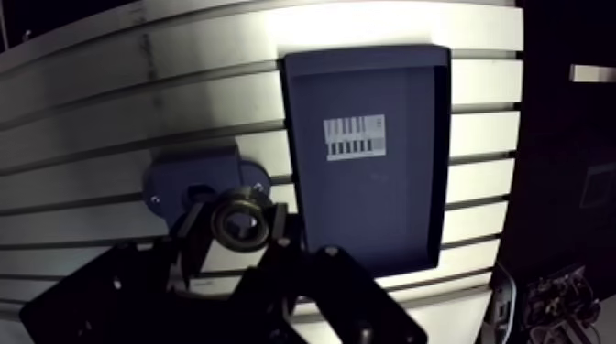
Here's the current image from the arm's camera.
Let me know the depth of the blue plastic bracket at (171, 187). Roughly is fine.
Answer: Looking through the camera, the blue plastic bracket at (171, 187) is about 28 centimetres away.
